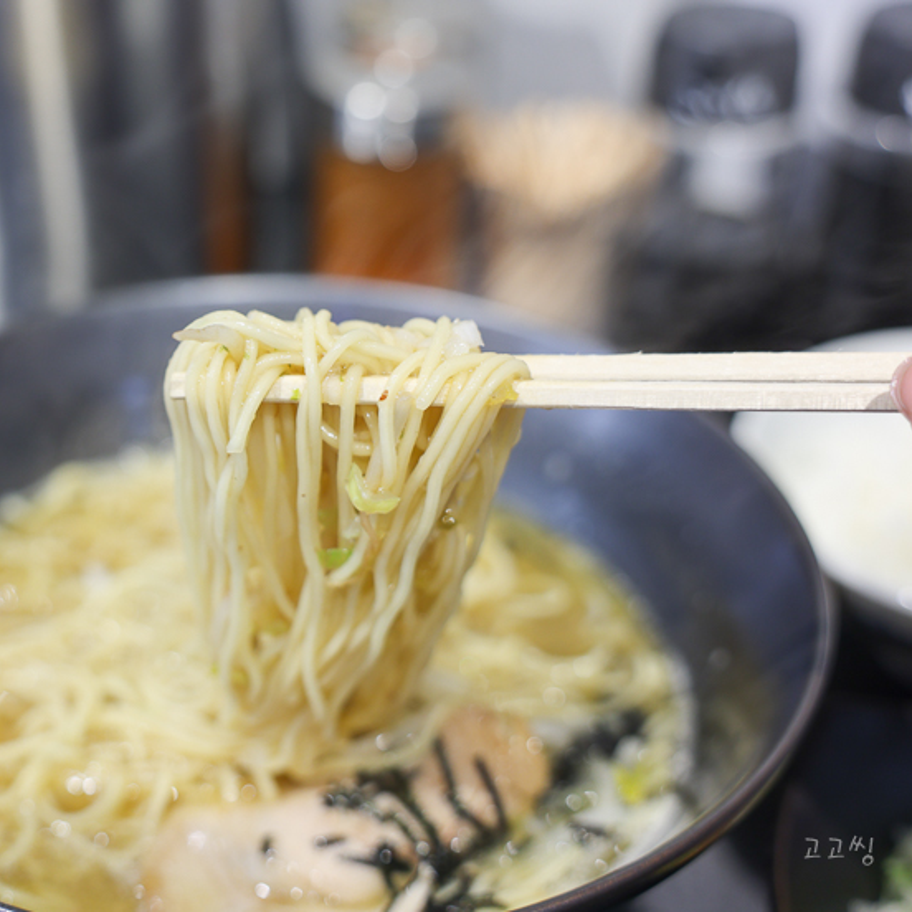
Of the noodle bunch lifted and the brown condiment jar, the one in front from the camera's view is the noodle bunch lifted.
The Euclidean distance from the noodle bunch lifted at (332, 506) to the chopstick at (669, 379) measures 2.6 in.
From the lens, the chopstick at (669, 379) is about 10.4 in away.
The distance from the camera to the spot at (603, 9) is 22.5 in.
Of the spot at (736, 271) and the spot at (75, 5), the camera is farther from the spot at (736, 271).
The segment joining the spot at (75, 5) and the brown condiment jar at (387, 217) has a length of 6.0 in.
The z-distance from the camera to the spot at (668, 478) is 13.5 in.
